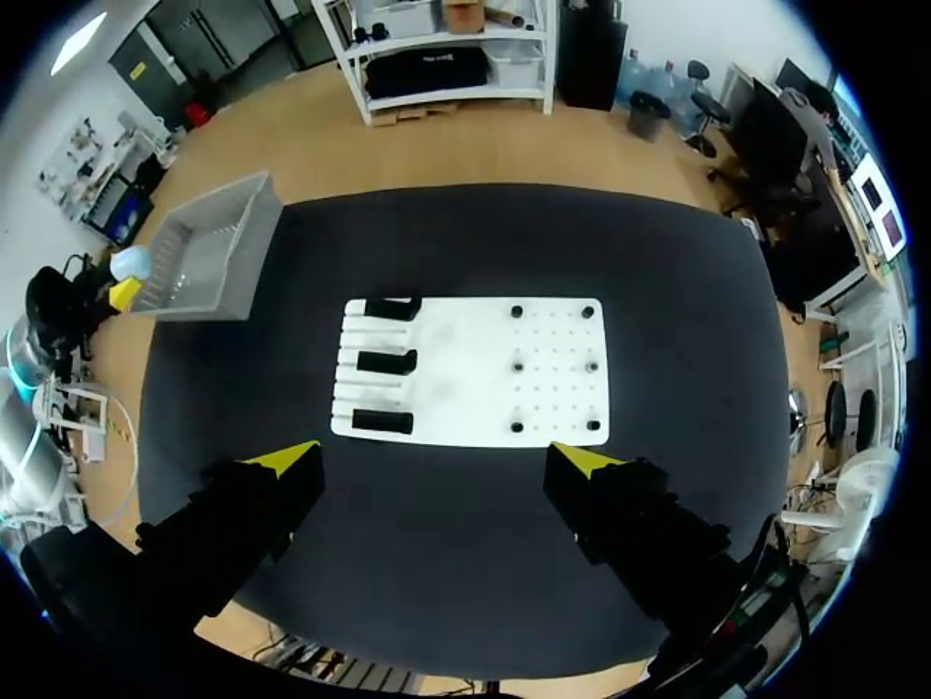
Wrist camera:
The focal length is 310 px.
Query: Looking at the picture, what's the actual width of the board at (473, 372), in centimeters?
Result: 15.8 centimeters
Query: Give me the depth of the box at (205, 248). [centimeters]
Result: 46.0 centimeters
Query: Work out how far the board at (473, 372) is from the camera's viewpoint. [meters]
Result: 0.315 meters
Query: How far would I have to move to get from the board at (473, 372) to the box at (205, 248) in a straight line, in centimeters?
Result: 57.4 centimeters
